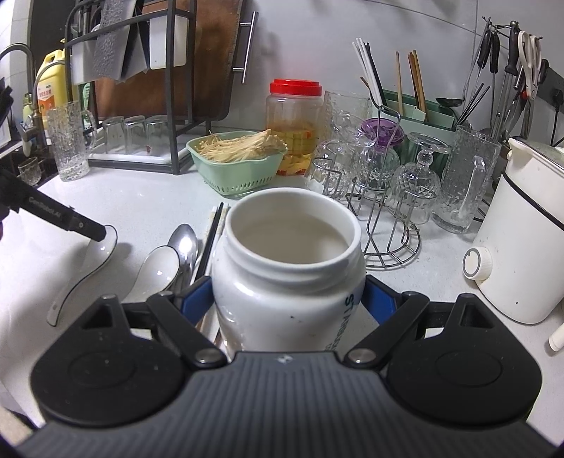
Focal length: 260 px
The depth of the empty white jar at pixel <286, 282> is 3.5 inches.
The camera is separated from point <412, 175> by 11.8 inches.
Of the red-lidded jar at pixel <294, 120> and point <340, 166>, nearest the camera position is point <340, 166>.
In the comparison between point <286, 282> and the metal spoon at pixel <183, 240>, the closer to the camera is point <286, 282>.
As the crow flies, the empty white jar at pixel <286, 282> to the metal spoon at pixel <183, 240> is 8.0 inches.
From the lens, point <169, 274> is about 8.6 inches away.
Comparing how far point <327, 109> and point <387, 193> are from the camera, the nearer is point <387, 193>.
